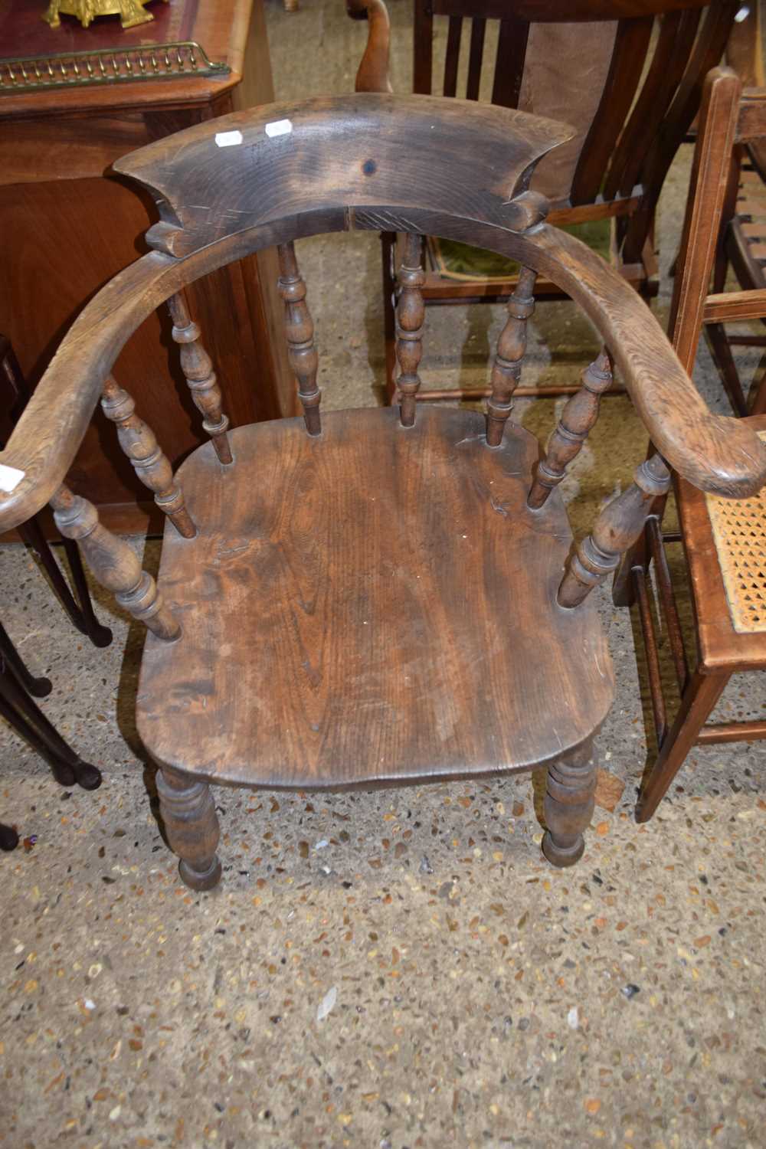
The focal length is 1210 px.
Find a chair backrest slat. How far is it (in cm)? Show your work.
Location: (653, 100)
Endpoints: (611, 199), (689, 8)
Size in the image = √((689 − 611)² + (199 − 8)²) = 206 px
Real size ≈ 24.4 cm
Distance from the camera = focal length × real size / size in the image = 1210 × 24.4 / 206 = 143.3 cm
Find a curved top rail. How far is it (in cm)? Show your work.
Location: (342, 165)
Endpoints: (124, 175), (572, 133)
Size in the image = √((572 − 124)² + (175 − 133)²) = 450 px
Real size ≈ 42.1 cm
Distance from the camera = focal length × real size / size in the image = 1210 × 42.1 / 450 = 113.2 cm
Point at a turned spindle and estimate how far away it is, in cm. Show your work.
Location: (410, 325)
Endpoints: (405, 427), (412, 236)
Size in the image = √((412 − 405)² + (427 − 236)²) = 191 px
Real size ≈ 19.6 cm
Distance from the camera = focal length × real size / size in the image = 1210 × 19.6 / 191 = 124.2 cm
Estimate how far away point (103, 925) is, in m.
1.43
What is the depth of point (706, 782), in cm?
152.4
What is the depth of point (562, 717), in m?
1.11
